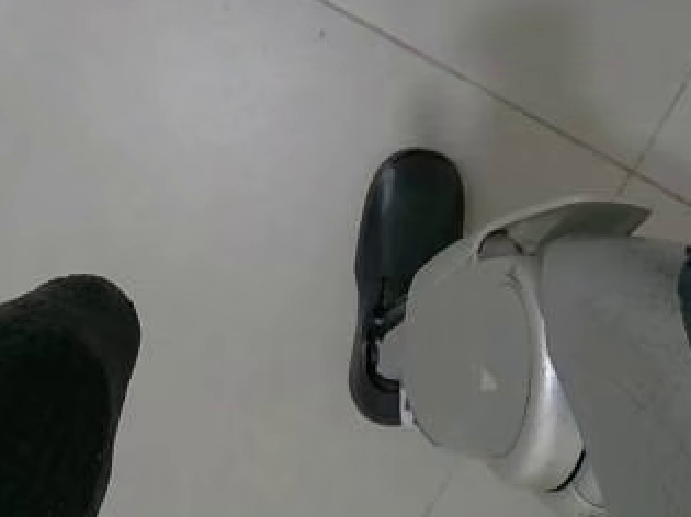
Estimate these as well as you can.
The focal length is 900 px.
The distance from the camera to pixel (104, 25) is 59 cm.
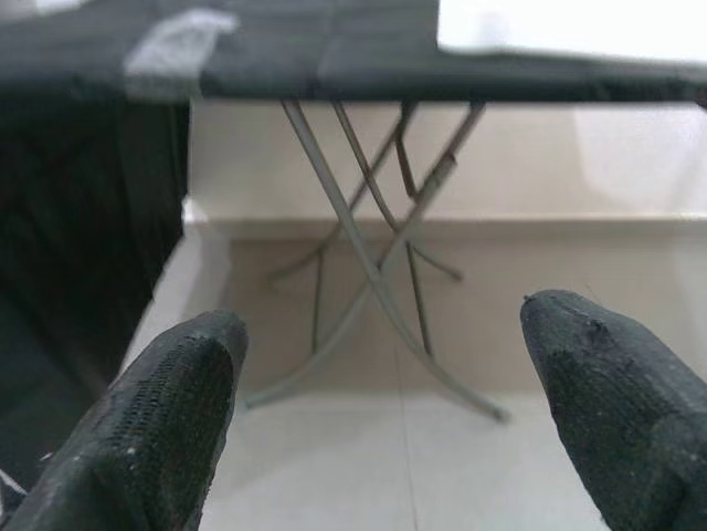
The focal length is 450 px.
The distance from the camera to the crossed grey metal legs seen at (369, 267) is 80 cm.
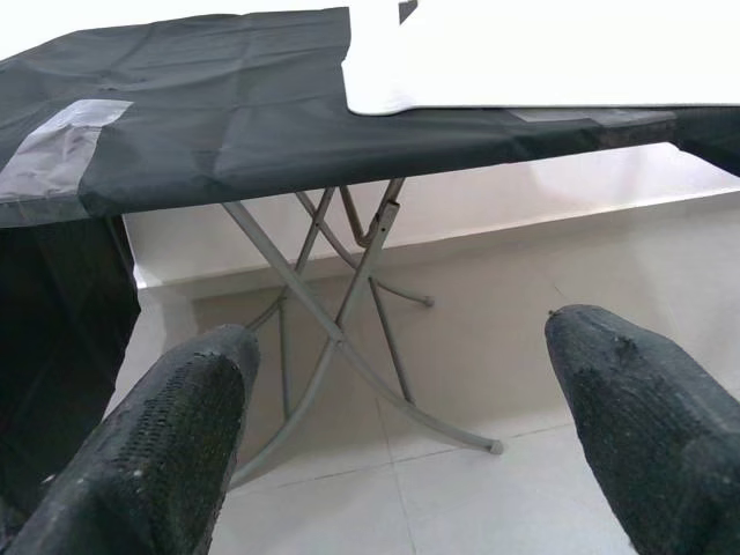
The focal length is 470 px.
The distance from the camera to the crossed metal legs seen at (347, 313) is 77 cm.
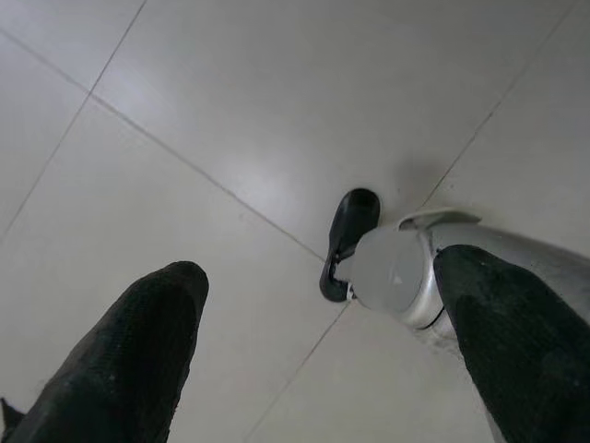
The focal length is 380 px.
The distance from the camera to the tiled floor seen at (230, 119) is 60 cm.
